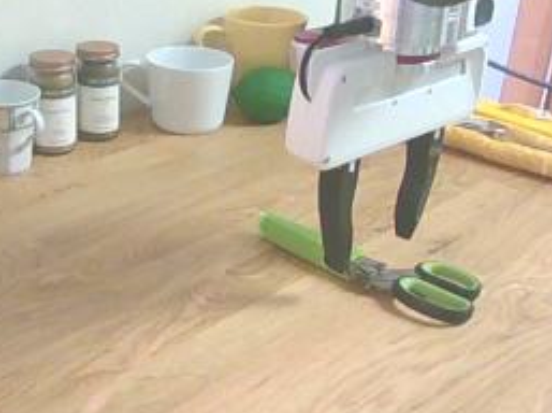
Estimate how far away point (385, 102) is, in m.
0.592
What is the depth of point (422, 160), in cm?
66.7
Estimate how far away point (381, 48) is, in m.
0.572
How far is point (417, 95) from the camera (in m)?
0.617
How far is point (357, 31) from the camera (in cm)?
56.4
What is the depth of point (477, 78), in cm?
66.4
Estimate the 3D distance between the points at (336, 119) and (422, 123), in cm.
10.9
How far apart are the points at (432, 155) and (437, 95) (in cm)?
6.0
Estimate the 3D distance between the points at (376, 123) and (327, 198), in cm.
6.9
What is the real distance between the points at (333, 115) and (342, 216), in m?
0.096
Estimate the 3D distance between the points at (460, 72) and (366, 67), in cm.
12.6
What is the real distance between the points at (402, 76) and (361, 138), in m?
0.058
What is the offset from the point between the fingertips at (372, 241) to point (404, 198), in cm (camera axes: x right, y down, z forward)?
3.0, -3.5, 1.4
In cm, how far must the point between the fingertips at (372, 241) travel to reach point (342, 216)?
7.1
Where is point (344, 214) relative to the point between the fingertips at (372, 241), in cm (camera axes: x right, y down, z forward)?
-3.4, -2.5, -6.0
